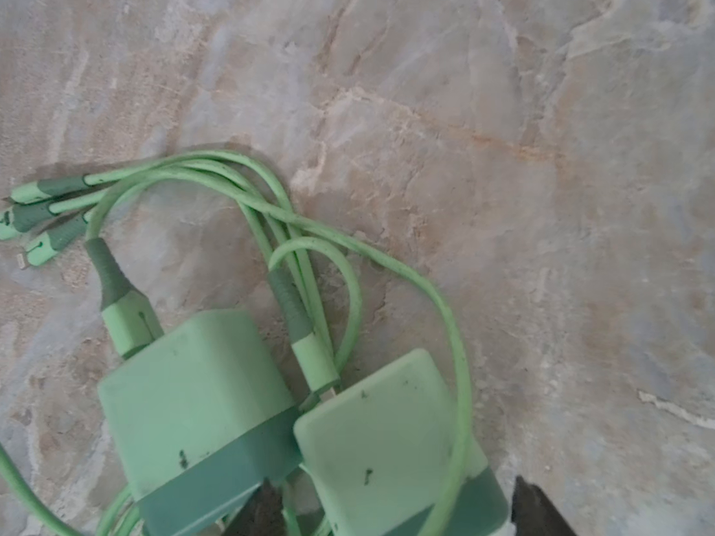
> Move the end effector until it points at the plug at (x=377, y=435) — how far in each direction, sideways and vertical?
Left: 0.003 m, then up: 0.002 m
> How far forward until the jaws are level with the plug at (x=377, y=435)?
Around 0.017 m
